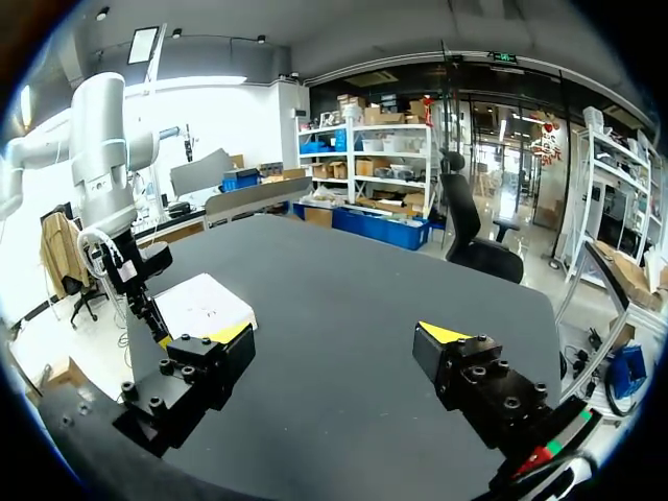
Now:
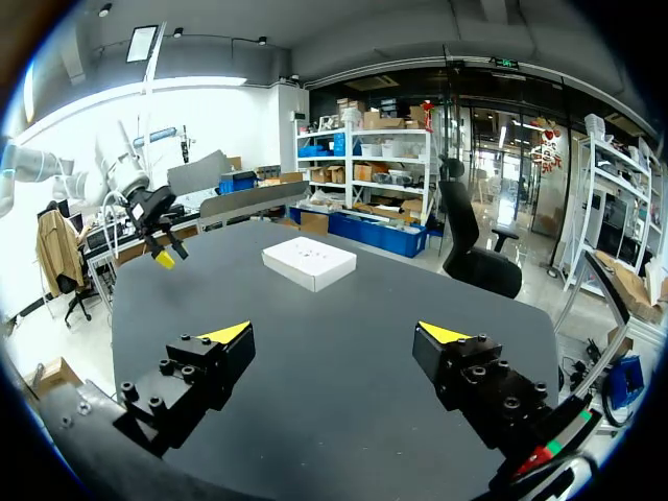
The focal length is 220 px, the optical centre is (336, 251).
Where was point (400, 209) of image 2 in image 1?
[402, 203]
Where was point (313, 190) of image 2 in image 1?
[316, 186]
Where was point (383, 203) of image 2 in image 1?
[385, 197]
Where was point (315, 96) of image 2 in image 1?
[315, 93]
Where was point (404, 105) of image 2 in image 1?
[404, 101]
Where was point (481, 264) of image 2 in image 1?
[483, 254]
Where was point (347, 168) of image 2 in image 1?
[348, 164]
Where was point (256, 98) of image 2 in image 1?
[256, 96]
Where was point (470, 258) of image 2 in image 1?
[472, 249]
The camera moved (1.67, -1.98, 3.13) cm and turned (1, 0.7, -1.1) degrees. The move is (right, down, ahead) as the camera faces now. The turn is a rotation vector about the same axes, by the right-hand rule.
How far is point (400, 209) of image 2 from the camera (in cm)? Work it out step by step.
Match in image 1: (402, 203)
Lens distortion: small
With the camera's turn undone = (402, 203) rotated by (-1, -0.7, 1.1) degrees = (400, 208)
Disparity in y = 208 − 209 = -1 px, too small to triangulate
Depth by eye ≈ 278.6 cm
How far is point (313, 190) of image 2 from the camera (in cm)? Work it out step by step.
Match in image 1: (316, 186)
Lens distortion: small
With the camera's turn undone = (316, 186) rotated by (-1, -0.7, 1.1) degrees = (315, 190)
Disparity in x = 315 − 313 = 2 px, too small to triangulate
Depth by eye ≈ 388.6 cm
